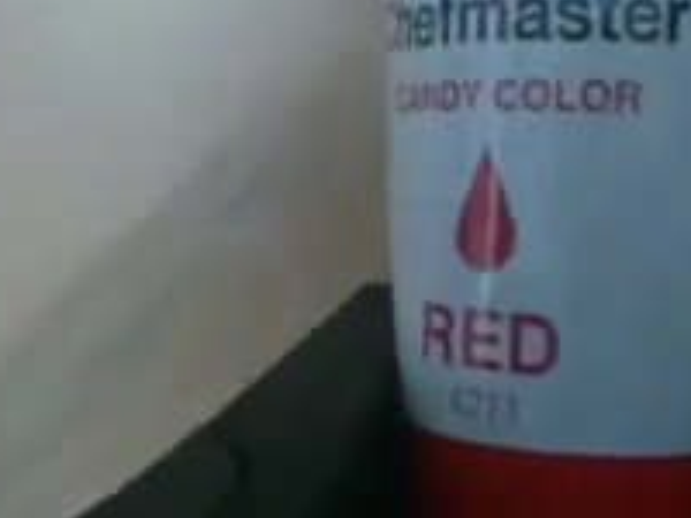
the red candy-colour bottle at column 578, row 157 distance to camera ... 7.5 centimeters
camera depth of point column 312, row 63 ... 11.0 centimeters
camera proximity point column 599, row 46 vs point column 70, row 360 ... point column 599, row 46
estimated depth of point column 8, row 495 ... 11.5 centimeters
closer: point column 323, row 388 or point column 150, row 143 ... point column 323, row 388
